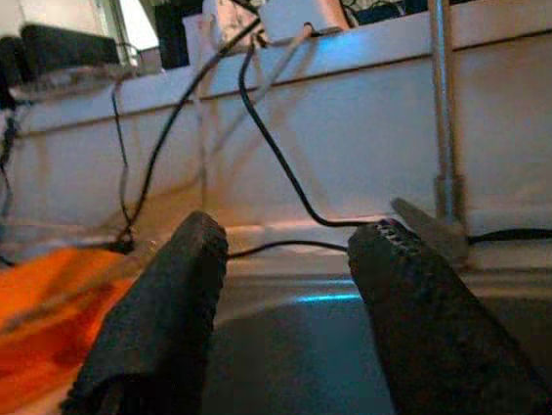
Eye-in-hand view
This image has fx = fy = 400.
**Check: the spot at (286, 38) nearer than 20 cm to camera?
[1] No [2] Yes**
1

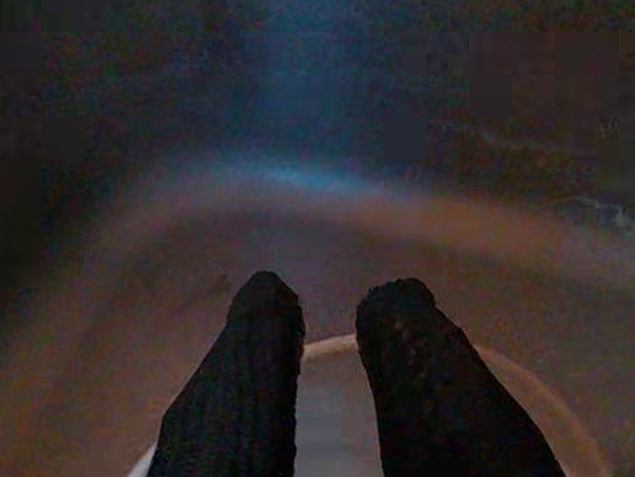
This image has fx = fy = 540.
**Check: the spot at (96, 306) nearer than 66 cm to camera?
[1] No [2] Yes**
2

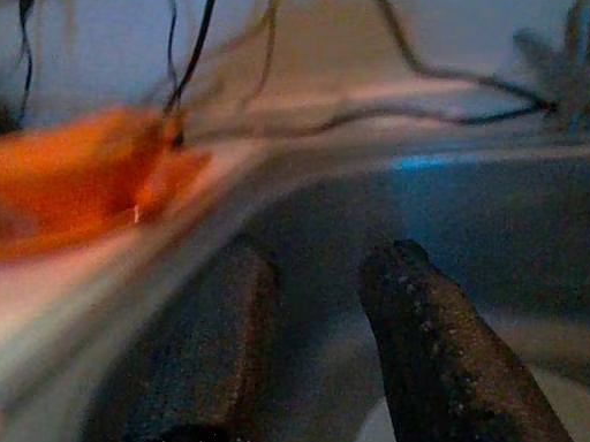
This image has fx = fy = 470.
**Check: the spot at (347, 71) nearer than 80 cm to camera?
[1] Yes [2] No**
1

